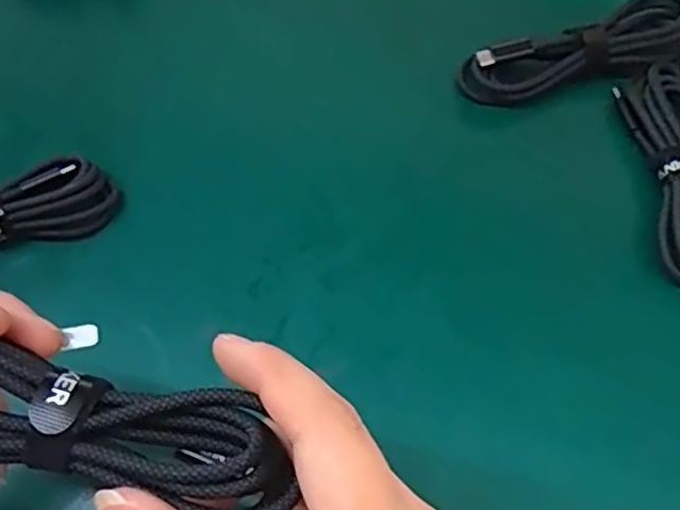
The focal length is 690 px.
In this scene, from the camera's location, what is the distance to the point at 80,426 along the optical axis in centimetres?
16.2

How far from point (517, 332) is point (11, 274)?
0.774 feet

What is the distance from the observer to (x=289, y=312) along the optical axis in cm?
30.0

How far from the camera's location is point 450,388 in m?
0.291

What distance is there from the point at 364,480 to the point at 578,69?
0.270 meters

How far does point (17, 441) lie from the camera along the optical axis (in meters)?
0.163

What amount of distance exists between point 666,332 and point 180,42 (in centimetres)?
32.5

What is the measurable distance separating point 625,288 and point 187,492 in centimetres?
22.9

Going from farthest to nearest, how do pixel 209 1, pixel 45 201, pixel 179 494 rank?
pixel 209 1
pixel 45 201
pixel 179 494

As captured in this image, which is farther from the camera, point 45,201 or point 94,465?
point 45,201

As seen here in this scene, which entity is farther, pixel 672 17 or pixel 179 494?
pixel 672 17

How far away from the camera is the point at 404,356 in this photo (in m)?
0.294

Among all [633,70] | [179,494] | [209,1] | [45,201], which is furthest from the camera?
[209,1]

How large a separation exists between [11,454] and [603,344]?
240 millimetres

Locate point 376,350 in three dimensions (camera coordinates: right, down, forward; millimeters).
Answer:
(15, 41, 294)

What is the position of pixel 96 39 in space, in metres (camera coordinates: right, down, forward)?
(-0.146, -0.128, 0.409)

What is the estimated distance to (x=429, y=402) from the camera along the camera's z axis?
287mm

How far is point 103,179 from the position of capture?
318 millimetres

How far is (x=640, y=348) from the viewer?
0.302 metres

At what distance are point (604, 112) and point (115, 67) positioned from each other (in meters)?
0.267

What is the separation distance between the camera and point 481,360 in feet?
0.978

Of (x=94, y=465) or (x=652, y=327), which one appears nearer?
(x=94, y=465)

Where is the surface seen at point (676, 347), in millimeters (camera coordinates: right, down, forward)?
(143, 40, 302)
